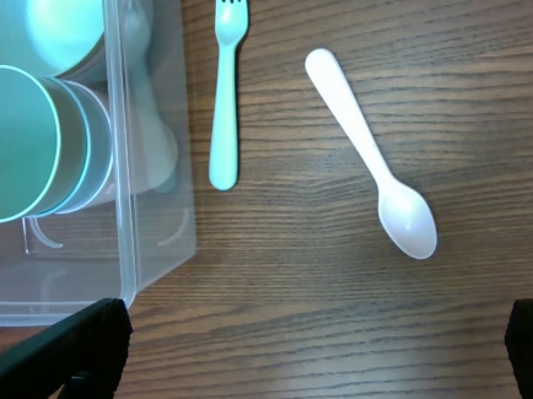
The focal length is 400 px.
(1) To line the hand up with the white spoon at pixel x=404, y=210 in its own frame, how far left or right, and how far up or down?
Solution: Right: 2.4 inches, down: 2.4 inches
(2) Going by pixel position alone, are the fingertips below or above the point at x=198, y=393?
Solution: Above
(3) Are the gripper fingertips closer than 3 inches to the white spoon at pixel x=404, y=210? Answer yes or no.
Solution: No
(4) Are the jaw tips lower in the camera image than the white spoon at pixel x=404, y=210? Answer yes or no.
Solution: Yes
